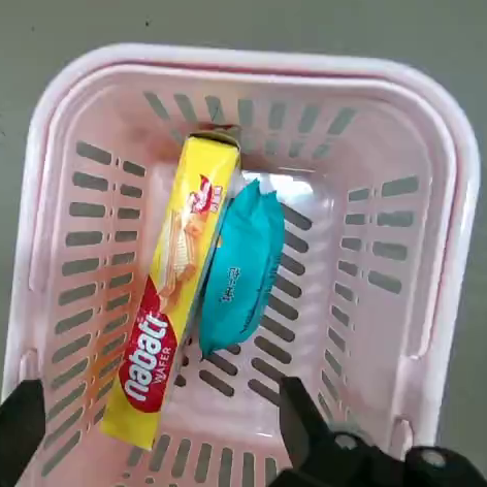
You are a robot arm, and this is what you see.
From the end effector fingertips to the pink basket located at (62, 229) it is 0.099 m.
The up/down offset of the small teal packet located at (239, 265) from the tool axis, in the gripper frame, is 0.023 m up.
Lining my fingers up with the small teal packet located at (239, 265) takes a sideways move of 0.045 m right.
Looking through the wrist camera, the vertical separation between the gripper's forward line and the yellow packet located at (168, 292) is 0.014 m up.
